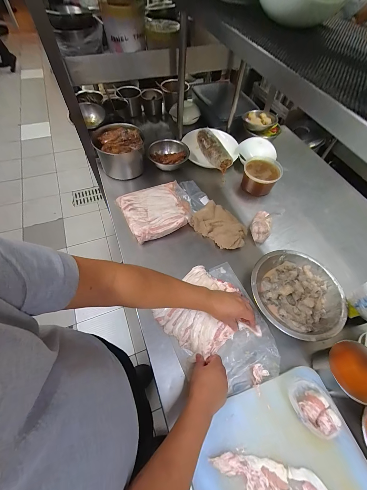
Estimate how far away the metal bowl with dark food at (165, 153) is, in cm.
88.8
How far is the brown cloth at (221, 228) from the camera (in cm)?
73.6
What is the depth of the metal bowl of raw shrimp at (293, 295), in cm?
60.9
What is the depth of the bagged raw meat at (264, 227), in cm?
70.5
